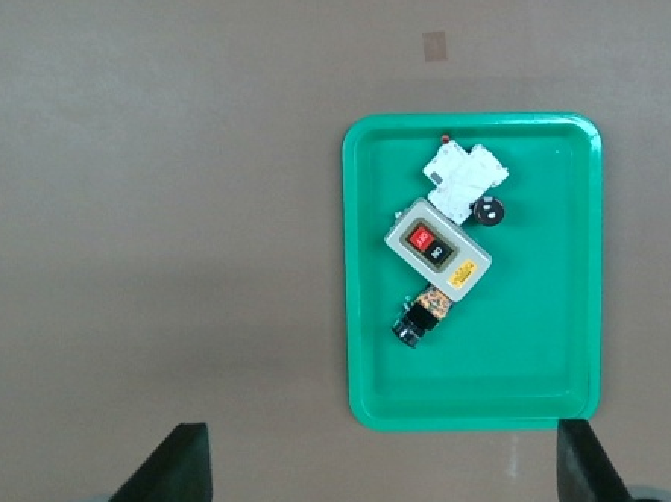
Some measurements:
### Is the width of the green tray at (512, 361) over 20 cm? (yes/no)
Yes.

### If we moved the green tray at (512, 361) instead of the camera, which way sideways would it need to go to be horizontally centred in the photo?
left

